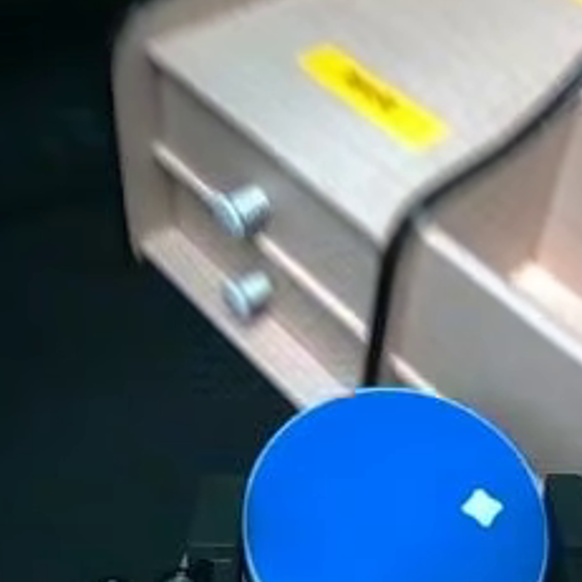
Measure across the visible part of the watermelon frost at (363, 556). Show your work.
Real size ≈ 4.6 cm
Edge pixels: (242, 562), (547, 547)
Size in the image = √((547 - 242)² + (562 - 547)²) = 305 px
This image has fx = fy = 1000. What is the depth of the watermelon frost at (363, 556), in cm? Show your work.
Distance from the camera = focal length · real size / size in the image = 1000 · 4.6 / 305 = 15.1 cm
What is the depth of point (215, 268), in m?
0.331
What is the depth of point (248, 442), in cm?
29.0
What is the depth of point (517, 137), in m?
0.247
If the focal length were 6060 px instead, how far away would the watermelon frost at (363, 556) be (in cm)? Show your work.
Distance from the camera = focal length · real size / size in the image = 6060 · 4.6 / 305 = 91.4 cm
